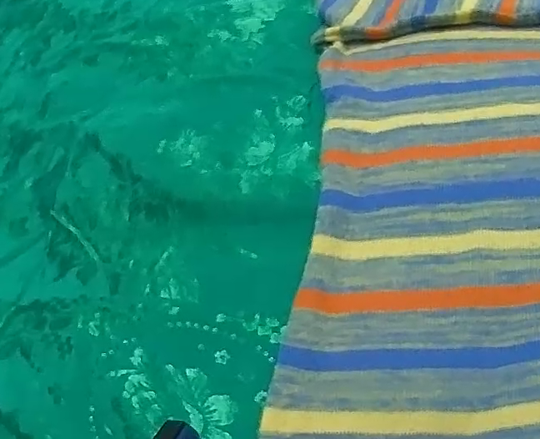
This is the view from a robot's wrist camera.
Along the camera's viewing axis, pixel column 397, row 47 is 32 cm out.
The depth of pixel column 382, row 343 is 21 cm.
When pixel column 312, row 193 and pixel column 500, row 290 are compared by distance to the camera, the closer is pixel column 500, row 290.
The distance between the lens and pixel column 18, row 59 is 58 cm.
